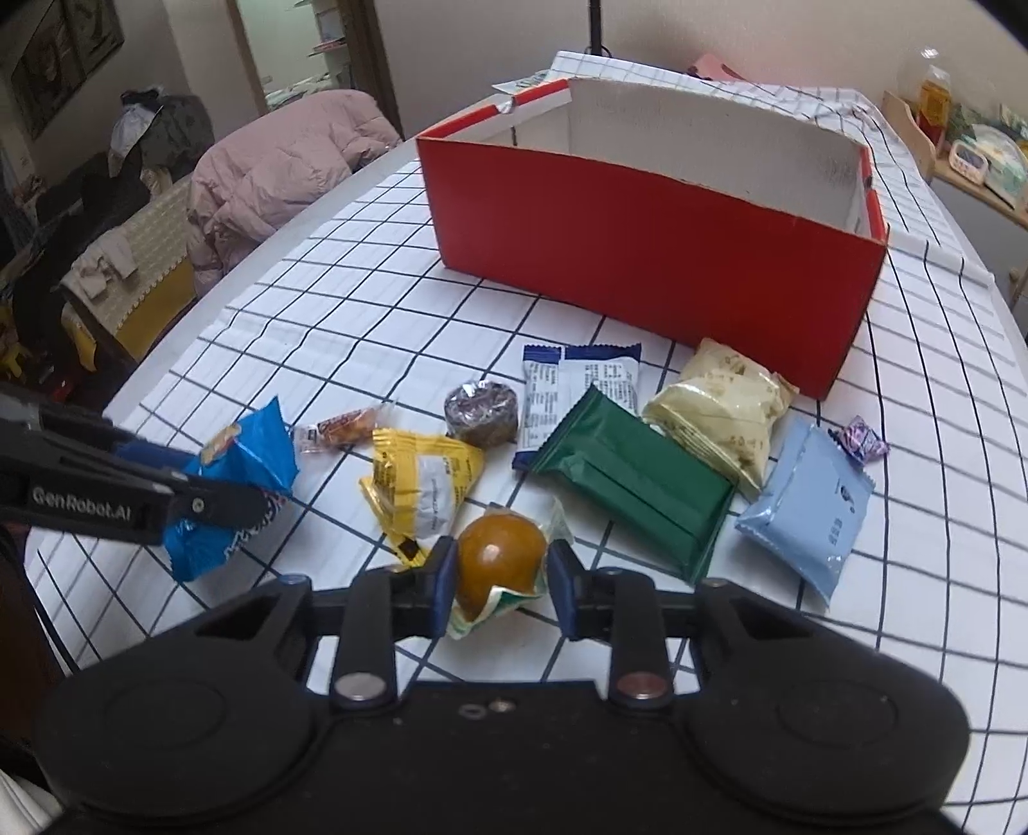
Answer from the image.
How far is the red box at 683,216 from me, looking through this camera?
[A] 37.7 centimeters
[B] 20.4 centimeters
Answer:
[B]
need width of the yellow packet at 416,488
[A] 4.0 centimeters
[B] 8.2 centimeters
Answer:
[A]
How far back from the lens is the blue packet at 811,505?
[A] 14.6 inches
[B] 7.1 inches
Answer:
[B]
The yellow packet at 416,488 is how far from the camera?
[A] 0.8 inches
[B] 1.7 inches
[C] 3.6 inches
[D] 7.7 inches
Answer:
[D]
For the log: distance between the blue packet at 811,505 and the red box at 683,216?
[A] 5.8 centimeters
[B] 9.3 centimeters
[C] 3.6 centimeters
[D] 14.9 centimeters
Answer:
[D]
